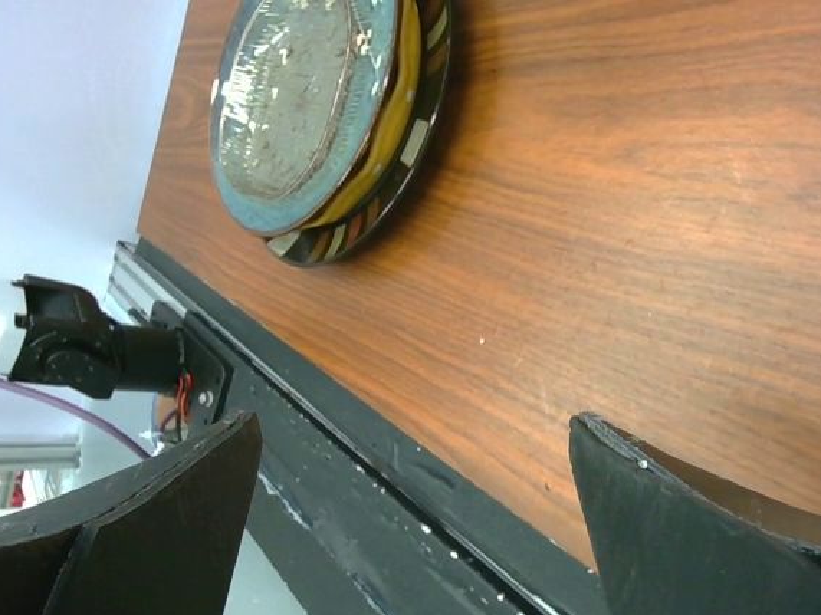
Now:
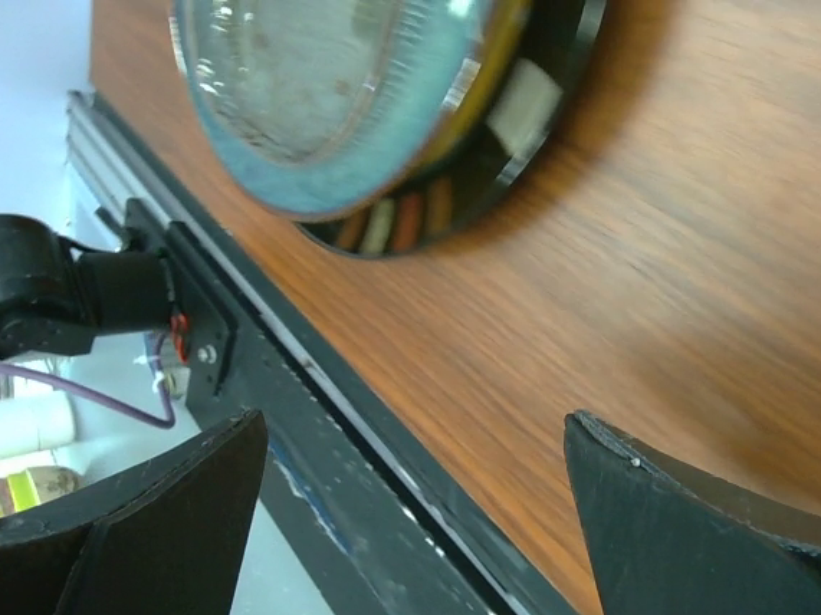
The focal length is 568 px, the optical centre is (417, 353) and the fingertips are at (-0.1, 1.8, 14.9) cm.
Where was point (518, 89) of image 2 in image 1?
[413, 135]
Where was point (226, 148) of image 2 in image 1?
[237, 208]
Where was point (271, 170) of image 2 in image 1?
[266, 213]
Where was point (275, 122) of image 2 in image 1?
[271, 187]
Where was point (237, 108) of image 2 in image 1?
[248, 183]
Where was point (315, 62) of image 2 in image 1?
[296, 147]
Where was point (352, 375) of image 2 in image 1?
[319, 374]
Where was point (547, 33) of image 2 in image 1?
[425, 102]
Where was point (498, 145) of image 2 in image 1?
[404, 167]
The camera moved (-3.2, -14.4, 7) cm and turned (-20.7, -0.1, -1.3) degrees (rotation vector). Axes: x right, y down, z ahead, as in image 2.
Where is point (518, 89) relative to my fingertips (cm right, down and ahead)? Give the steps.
Match in image 1: (413, 135)
Lens distortion: small
Corrected for the turn = (413, 135) rotated by (20.7, 0.1, 1.3) degrees = (422, -153)
Shift in y = -153 − 89 = -242 px
Pixels from centre = -153 − 353 = -506 px
Depth = (focal length × move down − pixels from centre × move ahead) / shift = (568 × (-14.4) − (-506) × 7) / (-242) = (-8179.2 − (-3542)) / (-242) = -4637.2 / (-242) = 19.2 cm
Right of the camera = (x − centre x) × depth / focal length = (518 − 417) × 19.2 / 568 = 3.4 cm
Down from the camera = (y − centre y) × depth / focal length = (89 − 353) × 19.2 / 568 = -8.9 cm
Offset = (right, down, depth) − fingertips = (3.4, -8.9, 19.2) − (-0.1, 1.8, 14.9) = (3.5, -10.7, 4.3) cm
Between the fingers? no
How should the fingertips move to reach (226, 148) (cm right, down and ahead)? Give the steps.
Match in image 1: (237, 208)
Lens distortion: small
Corrected for the turn = (237, 208) rotated by (20.7, 0.1, 1.3) degrees = (212, -50)
Shift in y = -50 − 148 = -198 px
Pixels from centre = -50 − 353 = -403 px
Depth = (focal length × move down − pixels from centre × move ahead) / shift = (568 × (-14.4) − (-403) × 7) / (-198) = (-8179.2 − (-2821)) / (-198) = -5358.2 / (-198) = 27.1 cm
Right of the camera = (x − centre x) × depth / focal length = (226 − 417) × 27.1 / 568 = -9.1 cm
Down from the camera = (y − centre y) × depth / focal length = (148 − 353) × 27.1 / 568 = -9.8 cm
Offset = (right, down, depth) − fingertips = (-9.1, -9.8, 27.1) − (-0.1, 1.8, 14.9) = (-9.0, -11.6, 12.2) cm
Between the fingers? no
